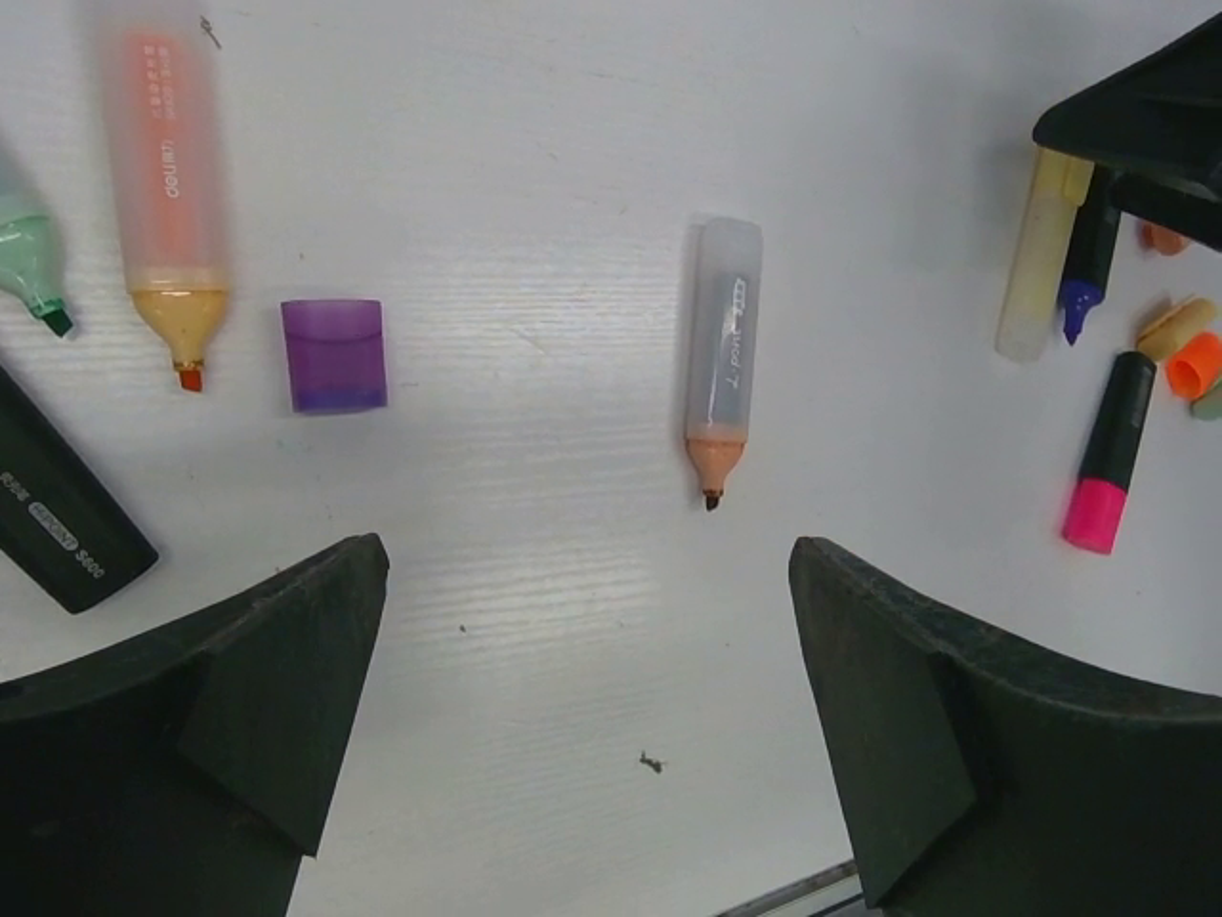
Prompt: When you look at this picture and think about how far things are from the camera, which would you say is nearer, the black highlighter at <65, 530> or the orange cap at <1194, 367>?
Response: the black highlighter

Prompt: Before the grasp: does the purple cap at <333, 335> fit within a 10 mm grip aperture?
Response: no

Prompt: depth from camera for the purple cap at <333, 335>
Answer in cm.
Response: 20.4 cm

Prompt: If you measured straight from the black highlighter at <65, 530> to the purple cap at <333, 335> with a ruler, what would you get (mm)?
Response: 80 mm

